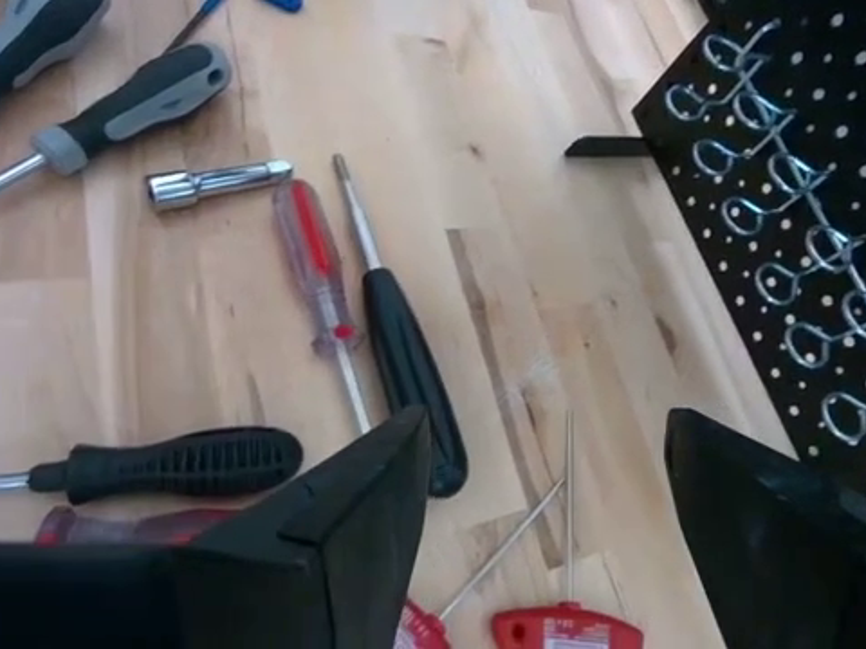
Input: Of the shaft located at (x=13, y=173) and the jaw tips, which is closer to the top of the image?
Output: The shaft located at (x=13, y=173)
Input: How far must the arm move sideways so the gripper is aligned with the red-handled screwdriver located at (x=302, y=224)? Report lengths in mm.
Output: 105 mm to the left
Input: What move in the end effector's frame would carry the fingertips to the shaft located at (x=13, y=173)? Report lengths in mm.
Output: 221 mm to the left; 30 mm up; 163 mm forward
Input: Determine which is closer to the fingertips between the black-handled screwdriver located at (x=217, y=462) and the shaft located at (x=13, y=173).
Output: The black-handled screwdriver
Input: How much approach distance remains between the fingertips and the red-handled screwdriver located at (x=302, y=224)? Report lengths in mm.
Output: 188 mm
